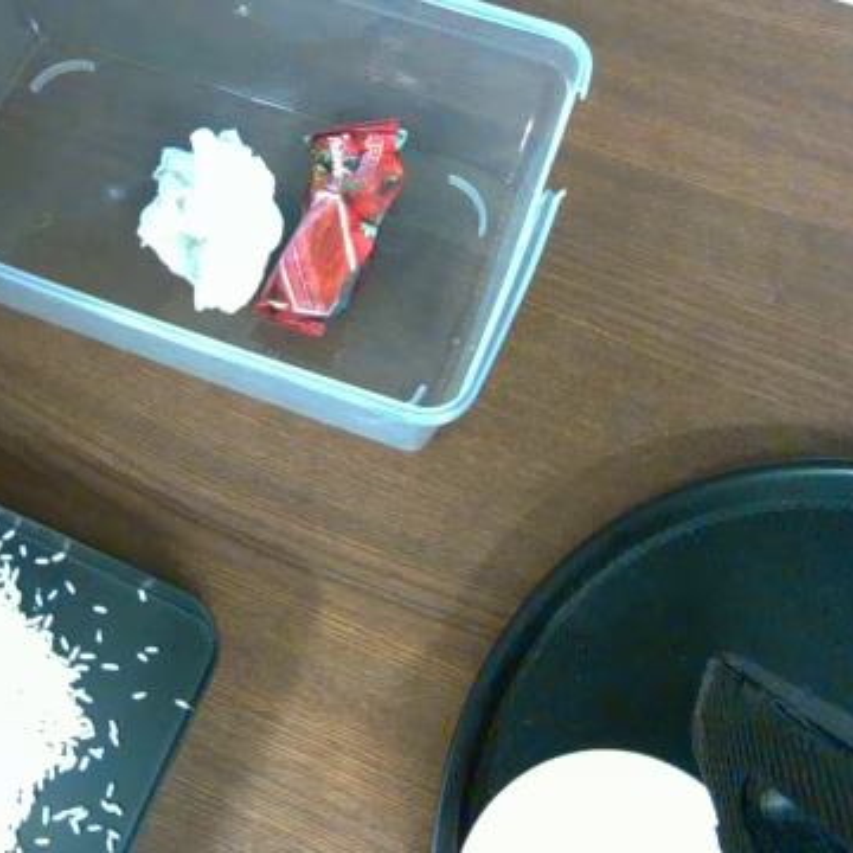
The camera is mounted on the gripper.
The span of the tissue from edge to edge is 68 millimeters.
A string stretched from the tissue at 209,223 to the red snack wrapper at 356,152 would measure 86 millimeters.
